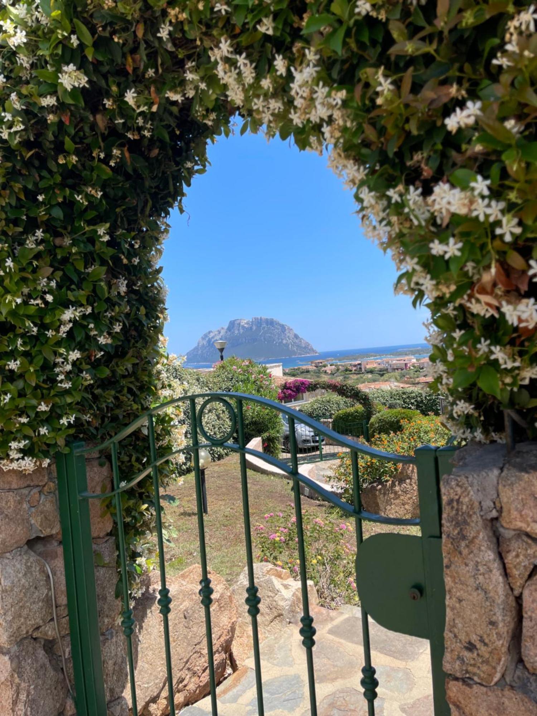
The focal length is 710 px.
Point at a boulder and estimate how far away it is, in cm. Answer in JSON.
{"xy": [474, 575], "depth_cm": 142.8}
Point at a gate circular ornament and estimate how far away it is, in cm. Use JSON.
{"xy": [230, 416], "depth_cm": 170.9}
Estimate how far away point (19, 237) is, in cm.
190.6
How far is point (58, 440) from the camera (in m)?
1.96
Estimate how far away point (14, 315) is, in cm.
189.4
